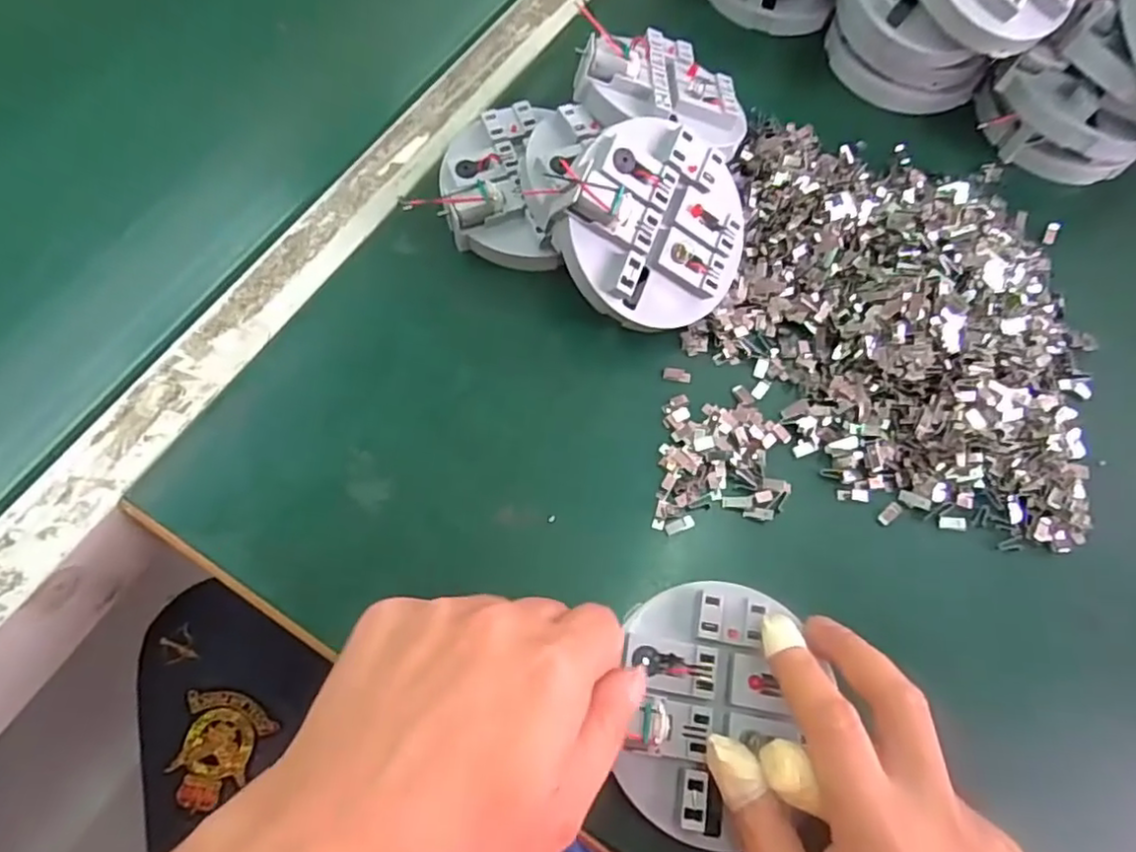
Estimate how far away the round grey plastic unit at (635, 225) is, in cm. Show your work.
Opposite edges: (646, 117), (646, 331)
Actual size ≈ 10.7 cm
Size in the image = 331 − 117 = 214 px
Focal length ≈ 660 px
Distance from the camera = focal length × actual size / size in the image = 660 × 10.7 / 214 = 33.0 cm
